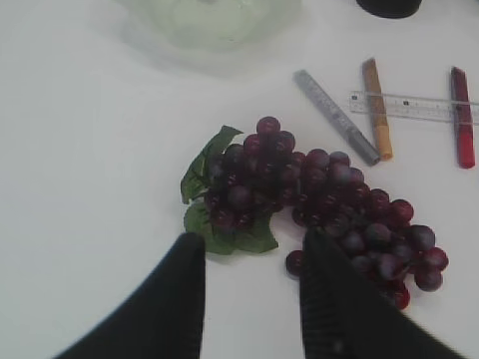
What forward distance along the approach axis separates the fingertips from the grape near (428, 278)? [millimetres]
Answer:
186 millimetres.
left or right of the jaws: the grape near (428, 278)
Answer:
Right.
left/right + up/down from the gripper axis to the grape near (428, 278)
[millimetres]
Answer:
Right: 125 millimetres; down: 142 millimetres.
